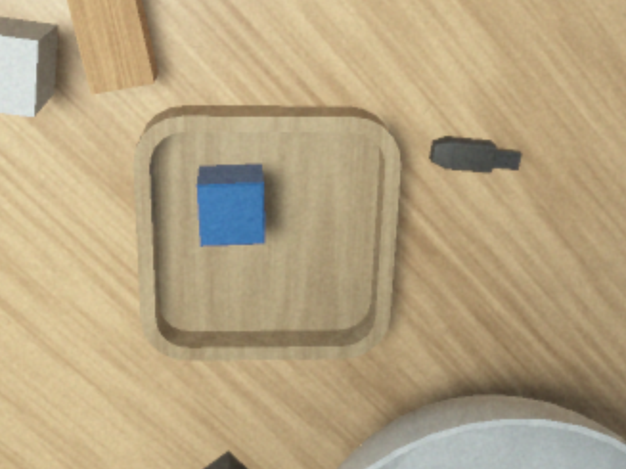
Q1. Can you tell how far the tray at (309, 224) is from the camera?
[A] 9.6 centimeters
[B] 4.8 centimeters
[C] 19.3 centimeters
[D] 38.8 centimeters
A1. D

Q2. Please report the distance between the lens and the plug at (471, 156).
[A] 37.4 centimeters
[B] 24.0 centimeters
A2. A

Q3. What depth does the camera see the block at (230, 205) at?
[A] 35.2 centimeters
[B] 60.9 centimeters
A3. A

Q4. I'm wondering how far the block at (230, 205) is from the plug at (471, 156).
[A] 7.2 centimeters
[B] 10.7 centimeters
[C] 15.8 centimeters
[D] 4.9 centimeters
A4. B

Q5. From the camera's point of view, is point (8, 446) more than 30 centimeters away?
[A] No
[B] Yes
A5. B

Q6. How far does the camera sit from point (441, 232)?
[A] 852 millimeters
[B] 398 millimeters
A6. B

